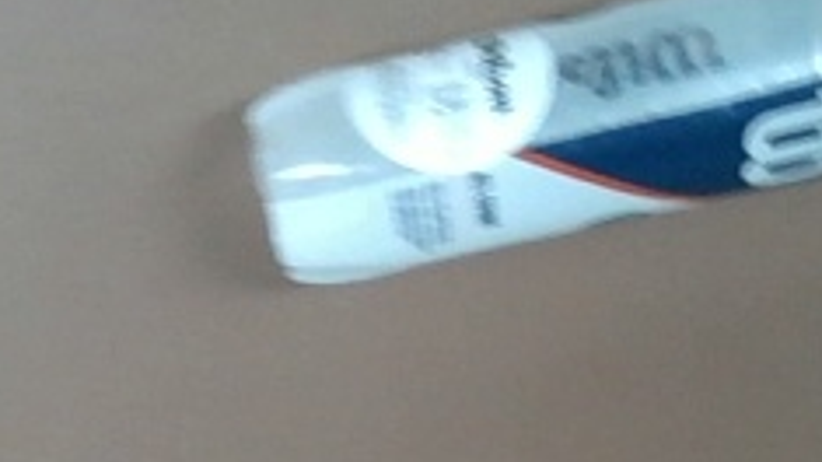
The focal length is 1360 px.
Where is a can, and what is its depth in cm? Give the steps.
Position in the image: (760, 78)
Opposite edges: (560, 20), (604, 222)
Apparent span = sqrt((604 - 560)^2 + (222 - 20)^2) = 207 px
Physical span ≈ 7.0 cm
Depth = focal length * physical span / apparent span = 1360 * 7.0 / 207 = 46.0 cm
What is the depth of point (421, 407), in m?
0.56
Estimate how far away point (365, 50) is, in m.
0.51
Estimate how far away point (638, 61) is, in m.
0.45
